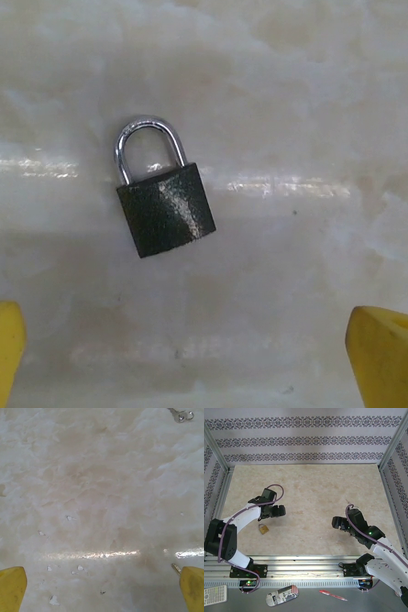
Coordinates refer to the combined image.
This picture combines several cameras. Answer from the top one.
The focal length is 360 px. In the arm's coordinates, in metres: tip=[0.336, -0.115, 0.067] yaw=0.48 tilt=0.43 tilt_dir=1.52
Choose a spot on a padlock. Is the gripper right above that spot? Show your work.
Padlock: pixel (166, 208)
Going straight down, the gripper lands at: (154, 263)
Offset right in the image ~ 0.003 m
Offset up in the image ~ 0.025 m
Image right, in the arm's axes = (cos(yaw), sin(yaw)) = (cos(0.48), sin(0.48)) = (0.887, 0.462)
Image up, in the arm's axes = (-sin(yaw), cos(yaw)) = (-0.462, 0.887)
Move = offset right * image right + offset up * image up = 0.003 * (0.887, 0.462) + 0.025 * (-0.462, 0.887) = (-0.009, 0.024) m
Goal = tip + move = (0.336, -0.115) + (-0.009, 0.024) = (0.327, -0.091) m
Distance to move = sqrt((-0.009)**2 + 0.024**2) = 0.026 m
Lined up (within 0.02 m)? 0.026 >= 0.02, so no
